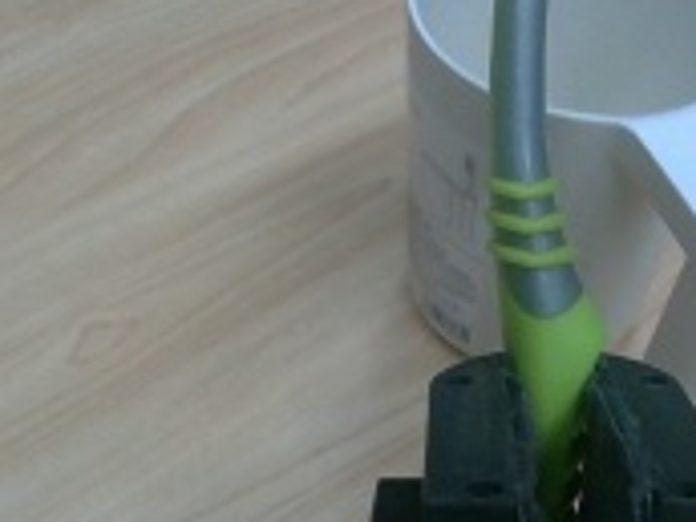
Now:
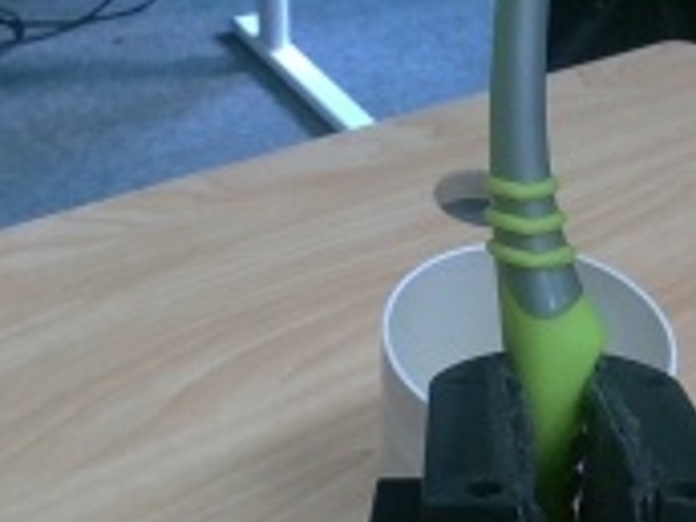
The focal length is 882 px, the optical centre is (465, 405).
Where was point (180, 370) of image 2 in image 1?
[169, 97]
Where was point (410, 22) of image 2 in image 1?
out of view
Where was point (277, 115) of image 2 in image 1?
out of view
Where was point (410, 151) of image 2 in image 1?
out of view
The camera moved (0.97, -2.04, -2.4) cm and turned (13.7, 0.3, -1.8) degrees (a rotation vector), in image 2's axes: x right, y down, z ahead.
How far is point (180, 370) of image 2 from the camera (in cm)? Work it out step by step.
In image 1: (169, 97)
Lens distortion: small
With the camera's turn undone = (169, 97) rotated by (-13.7, -0.3, 1.8) degrees = (186, 310)
Disparity in y = 310 - 370 = -60 px
Pixels from centre = 310 - 405 = -95 px
Depth = (focal length · move down - pixels from centre · move ahead) / disparity = (882 · (-2.04) - (-95) · (-2.4)) / (-60) = (-1799.28 - 228) / (-60) = -2027.28 / (-60) = 33.8 cm
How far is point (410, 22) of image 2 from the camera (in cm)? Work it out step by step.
In image 1: out of view, so can't triangulate
Depth ≈ 192.7 cm
